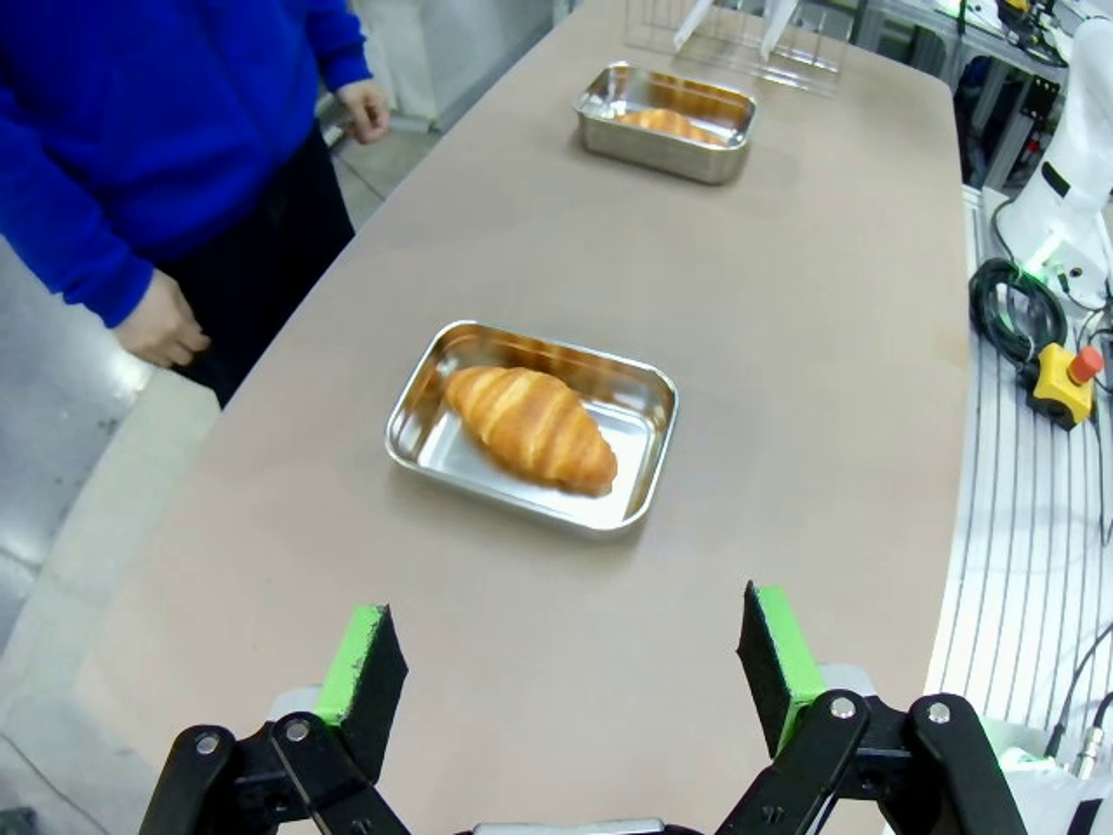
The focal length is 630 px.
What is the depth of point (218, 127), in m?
0.51
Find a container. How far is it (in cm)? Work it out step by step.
Pixel: (628, 395)
Opposite edges: (504, 505), (558, 343)
Span in pixels = sqrt((558 - 504)^2 + (505 - 343)^2) = 171 px
Real span ≈ 12.3 cm
Distance from the camera = focal length * real span / span in pixels = 630 * 12.3 / 171 = 45.3 cm
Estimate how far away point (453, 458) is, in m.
0.47
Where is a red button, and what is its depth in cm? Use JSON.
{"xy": [1087, 364], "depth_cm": 54.9}
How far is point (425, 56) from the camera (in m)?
1.83
